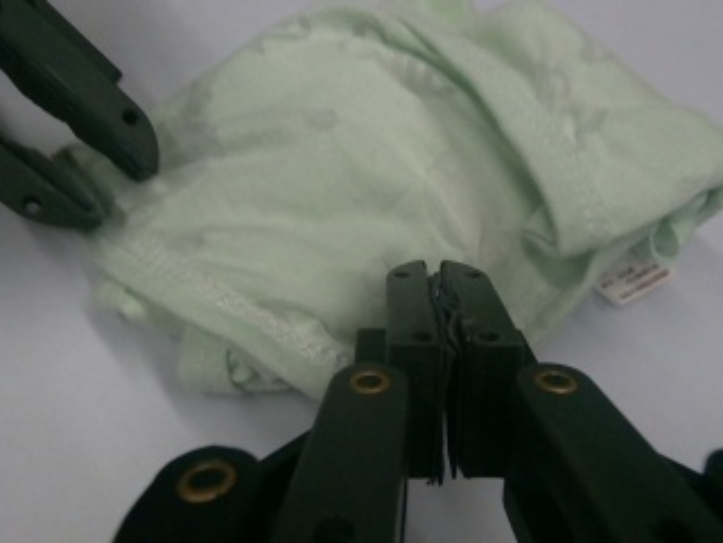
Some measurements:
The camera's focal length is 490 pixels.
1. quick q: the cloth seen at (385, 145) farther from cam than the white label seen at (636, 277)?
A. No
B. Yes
A.
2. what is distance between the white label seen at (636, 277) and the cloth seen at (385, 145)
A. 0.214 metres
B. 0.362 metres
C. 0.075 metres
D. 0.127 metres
C.
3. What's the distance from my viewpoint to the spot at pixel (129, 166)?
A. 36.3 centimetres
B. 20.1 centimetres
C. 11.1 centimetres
C.
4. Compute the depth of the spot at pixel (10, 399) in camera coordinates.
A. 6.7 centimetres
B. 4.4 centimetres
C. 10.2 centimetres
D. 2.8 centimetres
C.
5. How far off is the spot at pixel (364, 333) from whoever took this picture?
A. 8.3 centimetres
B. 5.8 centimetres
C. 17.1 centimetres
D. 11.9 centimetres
A.
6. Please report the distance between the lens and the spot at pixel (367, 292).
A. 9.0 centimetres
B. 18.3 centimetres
A.
